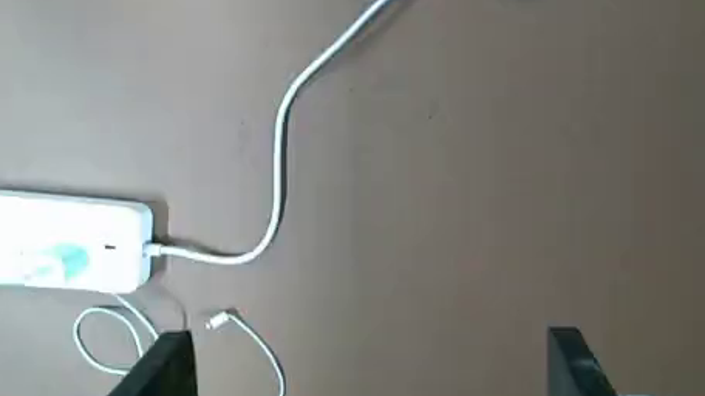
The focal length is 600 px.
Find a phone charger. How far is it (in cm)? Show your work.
Position in the image: (31, 238)
Edge pixels: (52, 286), (59, 195)
Span in pixels = √((59 - 52)² + (286 - 195)²) = 91 px
True span ≈ 9.3 cm
Depth = focal length × true span / span in pixels = 600 × 9.3 / 91 = 61.3 cm
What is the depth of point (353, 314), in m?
0.629
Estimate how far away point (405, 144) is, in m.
0.614
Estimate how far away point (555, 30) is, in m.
0.602
